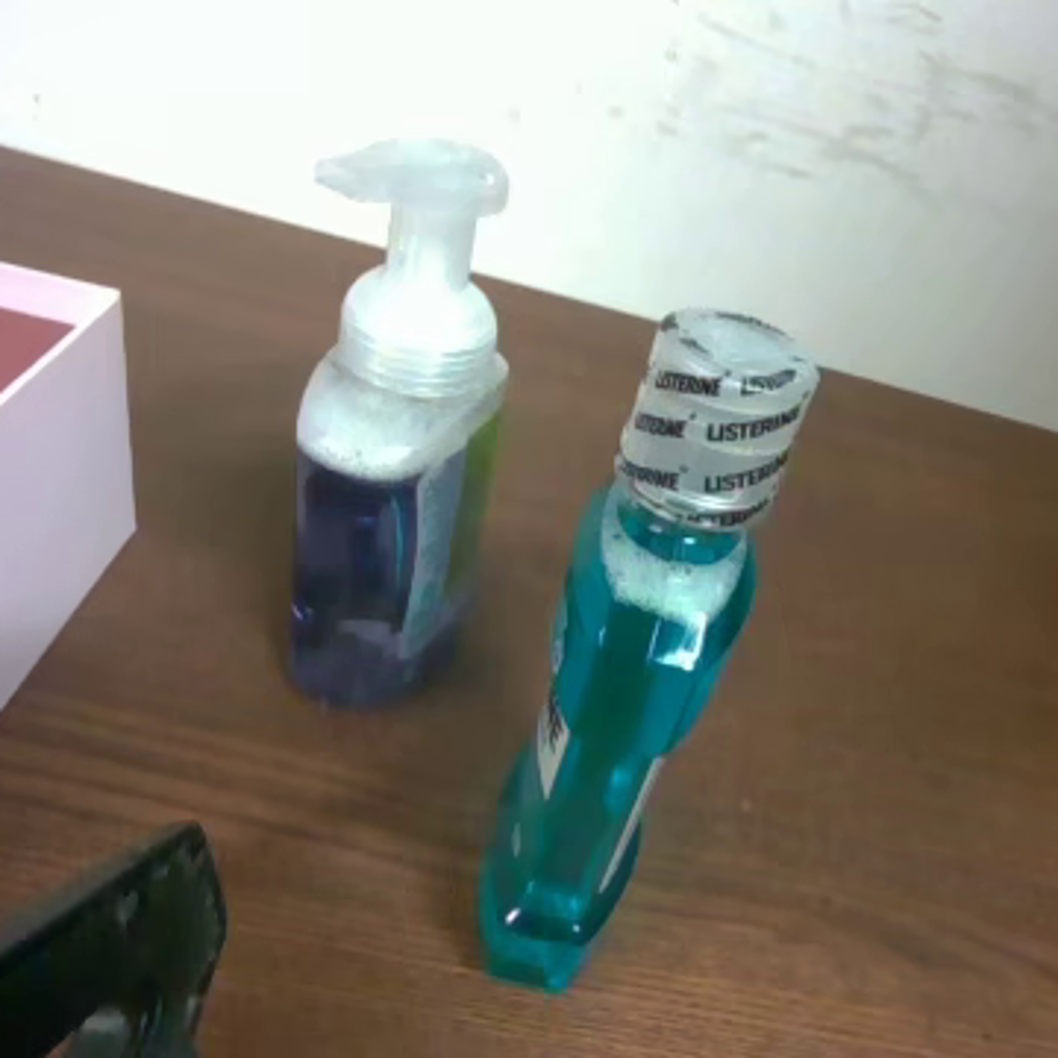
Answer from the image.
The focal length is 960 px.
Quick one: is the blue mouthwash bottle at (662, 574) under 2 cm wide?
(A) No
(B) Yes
(A) No
